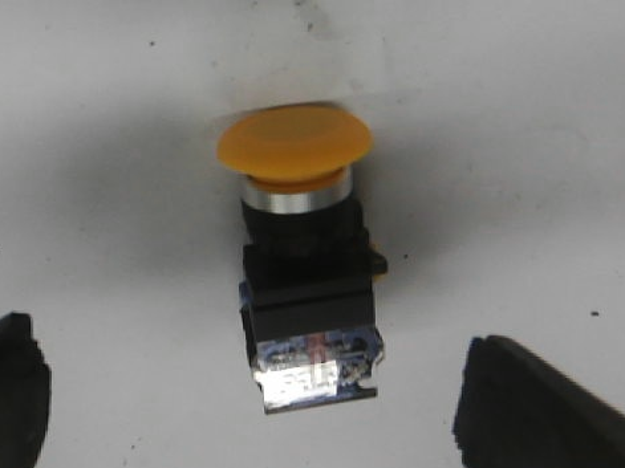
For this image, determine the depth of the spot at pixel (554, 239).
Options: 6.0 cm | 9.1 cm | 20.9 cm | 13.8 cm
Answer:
20.9 cm
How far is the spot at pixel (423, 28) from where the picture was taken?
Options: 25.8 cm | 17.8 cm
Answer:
17.8 cm
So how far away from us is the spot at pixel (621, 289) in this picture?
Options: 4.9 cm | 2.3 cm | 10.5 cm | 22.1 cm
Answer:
22.1 cm
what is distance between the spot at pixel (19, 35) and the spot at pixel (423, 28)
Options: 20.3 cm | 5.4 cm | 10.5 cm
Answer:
10.5 cm
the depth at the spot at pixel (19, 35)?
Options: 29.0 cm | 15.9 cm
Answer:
15.9 cm
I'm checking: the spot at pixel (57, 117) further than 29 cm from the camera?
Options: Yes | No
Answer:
No
